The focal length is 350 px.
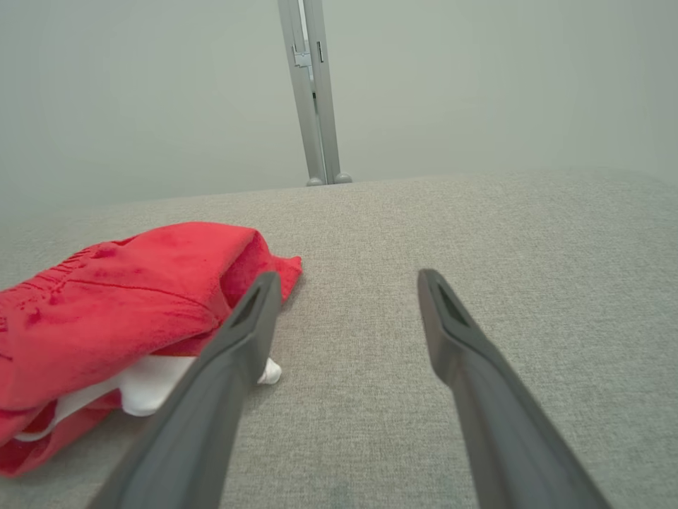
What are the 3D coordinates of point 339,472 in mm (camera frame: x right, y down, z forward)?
(0, 101, 160)

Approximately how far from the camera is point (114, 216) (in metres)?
0.416

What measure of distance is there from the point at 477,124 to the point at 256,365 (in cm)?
72.0

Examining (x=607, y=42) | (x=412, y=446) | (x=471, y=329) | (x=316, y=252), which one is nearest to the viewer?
(x=471, y=329)

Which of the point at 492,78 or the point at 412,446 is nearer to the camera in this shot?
the point at 412,446

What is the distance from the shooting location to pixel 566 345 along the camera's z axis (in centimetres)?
20.2

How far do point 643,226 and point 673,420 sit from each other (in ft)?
0.628

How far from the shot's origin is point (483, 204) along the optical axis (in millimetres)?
340

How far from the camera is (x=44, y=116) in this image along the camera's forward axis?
669 millimetres

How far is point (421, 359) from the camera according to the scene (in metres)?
0.202

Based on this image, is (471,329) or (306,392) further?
(306,392)

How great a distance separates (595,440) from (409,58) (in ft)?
2.088

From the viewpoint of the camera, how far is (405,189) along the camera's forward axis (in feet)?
1.283

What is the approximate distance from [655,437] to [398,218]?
0.230 metres

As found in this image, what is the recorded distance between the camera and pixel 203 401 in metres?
0.067

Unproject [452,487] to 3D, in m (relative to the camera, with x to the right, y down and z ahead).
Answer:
(0.049, 0.102, 0.151)

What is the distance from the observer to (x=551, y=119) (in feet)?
2.190
